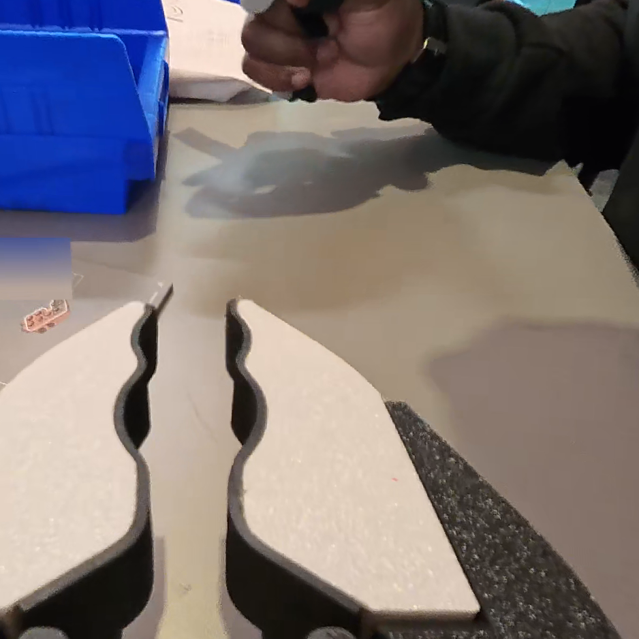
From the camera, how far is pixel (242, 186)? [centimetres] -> It's 37.5 centimetres away.
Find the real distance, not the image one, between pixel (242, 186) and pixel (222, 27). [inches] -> 8.2 inches or so.
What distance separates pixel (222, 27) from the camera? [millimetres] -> The camera is 494 millimetres from pixel (222, 27).
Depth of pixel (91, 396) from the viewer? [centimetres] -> Estimated at 8.7 centimetres.
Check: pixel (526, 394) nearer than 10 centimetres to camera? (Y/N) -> N.
